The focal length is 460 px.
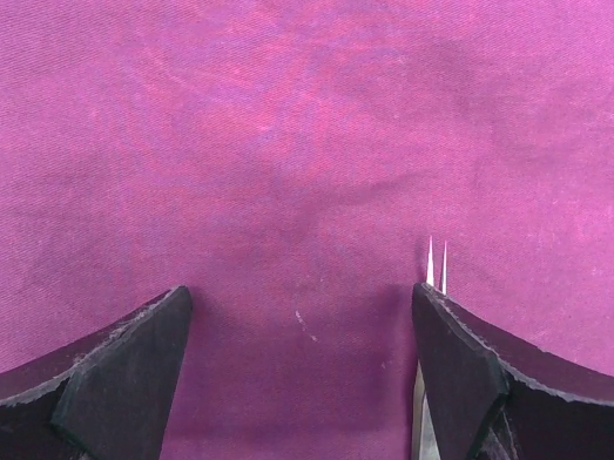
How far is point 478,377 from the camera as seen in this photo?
90mm

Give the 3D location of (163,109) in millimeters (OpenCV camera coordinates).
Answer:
(-47, -40, 153)

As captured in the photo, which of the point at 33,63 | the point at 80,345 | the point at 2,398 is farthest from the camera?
the point at 33,63

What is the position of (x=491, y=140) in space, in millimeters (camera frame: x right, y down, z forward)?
(67, -33, 163)

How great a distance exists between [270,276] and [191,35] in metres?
0.085

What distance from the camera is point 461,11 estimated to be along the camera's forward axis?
0.159m

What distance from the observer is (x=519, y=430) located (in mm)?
72

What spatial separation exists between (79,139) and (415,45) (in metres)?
0.118

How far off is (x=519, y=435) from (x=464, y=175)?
0.353ft

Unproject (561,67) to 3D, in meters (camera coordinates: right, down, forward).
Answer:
(0.095, -0.061, 0.164)

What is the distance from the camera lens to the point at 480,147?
16.3 cm

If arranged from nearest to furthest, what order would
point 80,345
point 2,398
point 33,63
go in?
point 2,398, point 80,345, point 33,63

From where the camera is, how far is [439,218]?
16.3 cm

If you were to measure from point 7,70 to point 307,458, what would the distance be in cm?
16.2

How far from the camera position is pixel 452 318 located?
0.109 m

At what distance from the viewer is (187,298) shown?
14.7 centimetres

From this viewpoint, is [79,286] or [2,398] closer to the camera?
[2,398]

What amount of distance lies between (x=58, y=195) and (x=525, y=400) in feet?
0.475

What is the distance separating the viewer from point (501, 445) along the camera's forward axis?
7.9cm

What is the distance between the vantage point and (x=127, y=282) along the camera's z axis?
0.154 metres

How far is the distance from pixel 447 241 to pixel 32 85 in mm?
149

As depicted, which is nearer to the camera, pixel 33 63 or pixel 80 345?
pixel 80 345

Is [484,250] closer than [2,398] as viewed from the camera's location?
No
